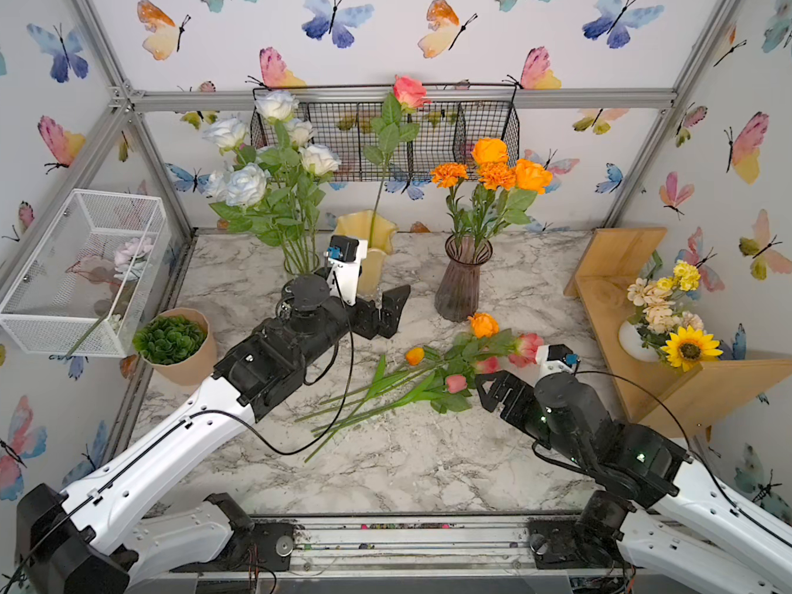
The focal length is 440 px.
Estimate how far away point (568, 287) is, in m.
1.072
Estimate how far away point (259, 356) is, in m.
0.527
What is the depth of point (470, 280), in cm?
96.1
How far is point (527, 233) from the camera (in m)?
1.235
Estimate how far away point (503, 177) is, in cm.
82.4
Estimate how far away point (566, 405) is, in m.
0.550
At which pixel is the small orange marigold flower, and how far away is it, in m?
(446, 175), 0.849 m
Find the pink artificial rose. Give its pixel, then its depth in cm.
(393, 124), 85.2 cm
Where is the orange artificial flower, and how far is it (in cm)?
(531, 178), 81.4 cm
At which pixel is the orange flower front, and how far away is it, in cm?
(492, 175), 81.9 cm
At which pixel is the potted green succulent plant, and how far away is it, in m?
(179, 344), 0.877 m
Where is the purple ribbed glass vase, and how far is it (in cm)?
(457, 294), 99.7 cm
